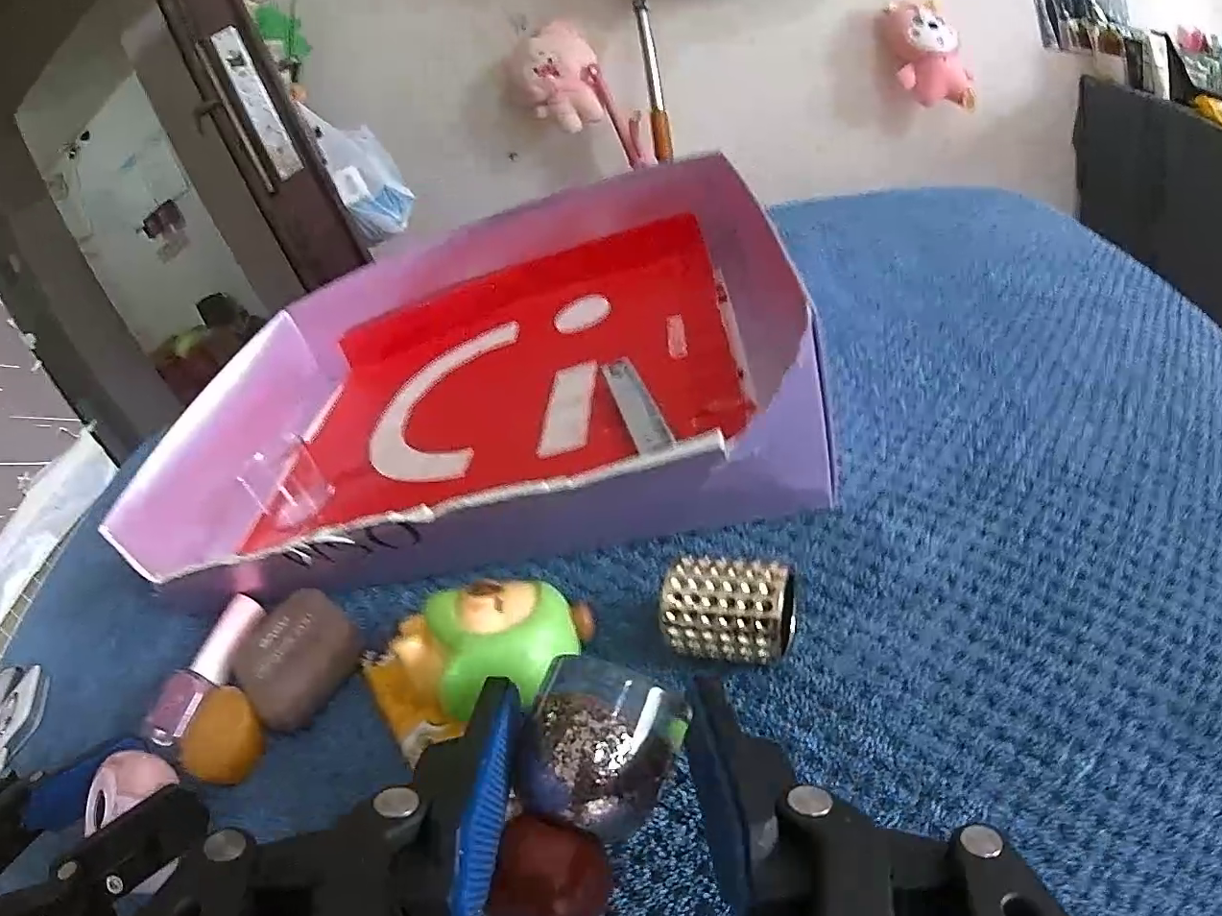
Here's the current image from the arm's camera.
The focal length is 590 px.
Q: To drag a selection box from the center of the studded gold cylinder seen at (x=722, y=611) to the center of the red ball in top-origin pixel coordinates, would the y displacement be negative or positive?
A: positive
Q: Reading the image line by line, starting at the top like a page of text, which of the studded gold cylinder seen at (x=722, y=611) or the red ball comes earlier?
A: the studded gold cylinder
